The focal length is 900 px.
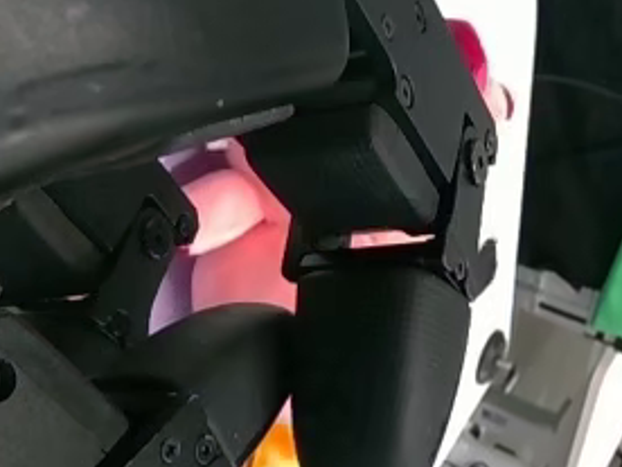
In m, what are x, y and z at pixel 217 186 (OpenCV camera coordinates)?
(-0.034, -0.017, 0.340)

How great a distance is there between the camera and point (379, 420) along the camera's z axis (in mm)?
123

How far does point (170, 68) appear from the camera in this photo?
77 mm

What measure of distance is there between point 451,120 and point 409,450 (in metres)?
0.049

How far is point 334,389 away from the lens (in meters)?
0.127

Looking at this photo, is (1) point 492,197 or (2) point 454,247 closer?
(2) point 454,247

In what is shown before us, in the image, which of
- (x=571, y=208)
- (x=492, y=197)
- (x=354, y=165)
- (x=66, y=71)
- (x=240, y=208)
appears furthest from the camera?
(x=571, y=208)

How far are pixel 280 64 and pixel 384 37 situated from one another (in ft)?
0.103

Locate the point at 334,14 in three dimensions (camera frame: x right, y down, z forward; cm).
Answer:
(0.3, -2.3, 9.6)

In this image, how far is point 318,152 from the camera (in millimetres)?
122

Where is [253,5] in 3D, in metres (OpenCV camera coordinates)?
(-0.005, -0.021, 0.085)

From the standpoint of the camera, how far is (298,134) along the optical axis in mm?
122

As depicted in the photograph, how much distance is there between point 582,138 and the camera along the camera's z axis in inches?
39.30

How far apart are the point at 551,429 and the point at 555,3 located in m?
0.713

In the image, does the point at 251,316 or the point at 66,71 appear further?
the point at 251,316

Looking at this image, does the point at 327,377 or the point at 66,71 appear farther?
the point at 327,377

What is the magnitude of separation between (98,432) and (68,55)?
0.043 meters

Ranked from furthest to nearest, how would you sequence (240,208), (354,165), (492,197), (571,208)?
(571,208) > (492,197) > (240,208) > (354,165)

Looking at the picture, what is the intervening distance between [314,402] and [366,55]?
4.9 centimetres

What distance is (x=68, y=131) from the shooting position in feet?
0.230

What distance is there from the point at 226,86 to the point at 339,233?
2.15 inches

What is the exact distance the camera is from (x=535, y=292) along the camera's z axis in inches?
45.10

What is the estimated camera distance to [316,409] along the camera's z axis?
0.421 ft
